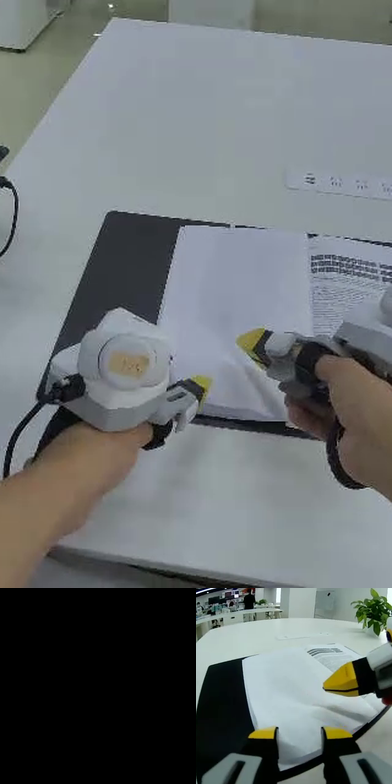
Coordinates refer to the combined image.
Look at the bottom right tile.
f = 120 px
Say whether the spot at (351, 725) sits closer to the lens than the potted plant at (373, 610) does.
Yep
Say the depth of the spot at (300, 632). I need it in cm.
54.7 cm from the camera.
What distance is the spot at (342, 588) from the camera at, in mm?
Its depth is about 2138 mm.
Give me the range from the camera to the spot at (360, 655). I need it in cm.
Roughly 34.4 cm.
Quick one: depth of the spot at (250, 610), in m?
About 2.289 m.
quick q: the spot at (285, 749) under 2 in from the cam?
Nope
